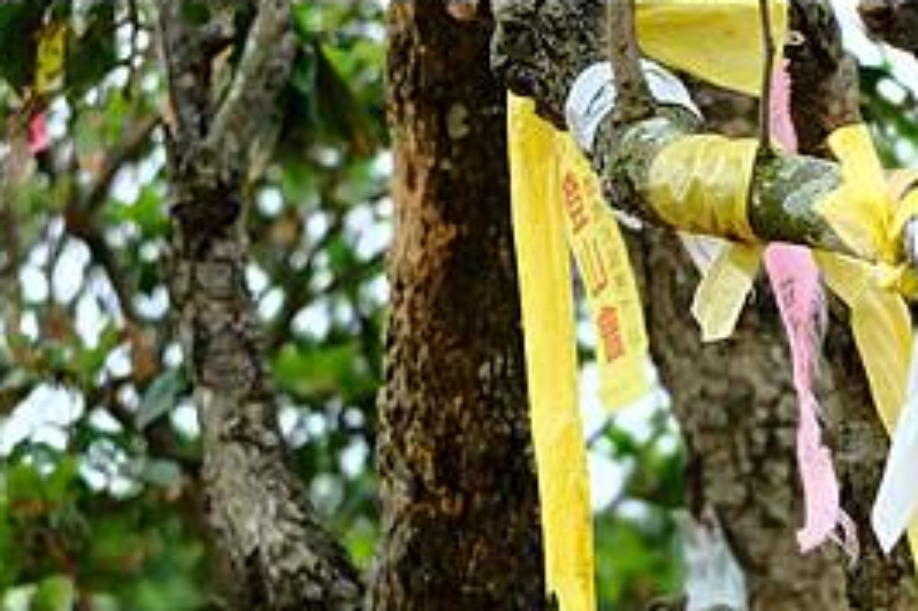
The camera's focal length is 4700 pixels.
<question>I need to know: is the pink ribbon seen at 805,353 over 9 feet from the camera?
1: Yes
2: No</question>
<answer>2</answer>
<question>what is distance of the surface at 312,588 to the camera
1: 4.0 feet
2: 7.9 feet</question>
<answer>2</answer>
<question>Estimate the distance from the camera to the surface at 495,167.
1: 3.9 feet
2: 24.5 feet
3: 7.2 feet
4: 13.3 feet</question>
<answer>3</answer>
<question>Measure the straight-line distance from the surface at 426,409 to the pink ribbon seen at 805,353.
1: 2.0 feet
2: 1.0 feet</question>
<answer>2</answer>
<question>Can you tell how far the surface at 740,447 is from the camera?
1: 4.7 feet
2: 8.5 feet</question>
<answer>2</answer>
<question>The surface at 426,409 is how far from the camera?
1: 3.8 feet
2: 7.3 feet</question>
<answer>2</answer>
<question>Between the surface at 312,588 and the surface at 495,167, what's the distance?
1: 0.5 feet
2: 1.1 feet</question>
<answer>2</answer>
